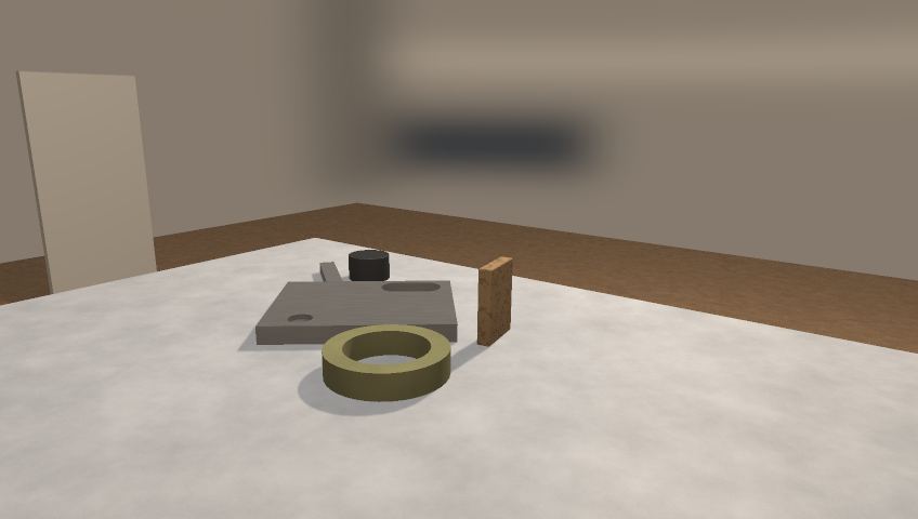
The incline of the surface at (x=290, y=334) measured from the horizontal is 90 degrees.
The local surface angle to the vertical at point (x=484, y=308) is 0 degrees.
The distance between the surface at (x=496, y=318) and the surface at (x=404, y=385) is 147 mm.
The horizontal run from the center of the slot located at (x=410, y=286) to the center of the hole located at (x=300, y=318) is 150 mm.
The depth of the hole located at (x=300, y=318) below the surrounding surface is 5 mm.
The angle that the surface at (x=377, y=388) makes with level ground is 90 degrees.
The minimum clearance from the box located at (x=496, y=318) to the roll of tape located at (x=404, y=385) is 48 mm.
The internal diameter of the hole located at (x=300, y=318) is 25 mm.
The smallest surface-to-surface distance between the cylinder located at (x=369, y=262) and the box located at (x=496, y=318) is 217 mm.
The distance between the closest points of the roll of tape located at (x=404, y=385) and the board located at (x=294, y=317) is 13 mm.
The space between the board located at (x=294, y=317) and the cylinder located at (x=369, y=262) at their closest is 55 mm.
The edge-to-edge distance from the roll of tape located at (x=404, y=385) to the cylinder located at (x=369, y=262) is 222 mm.
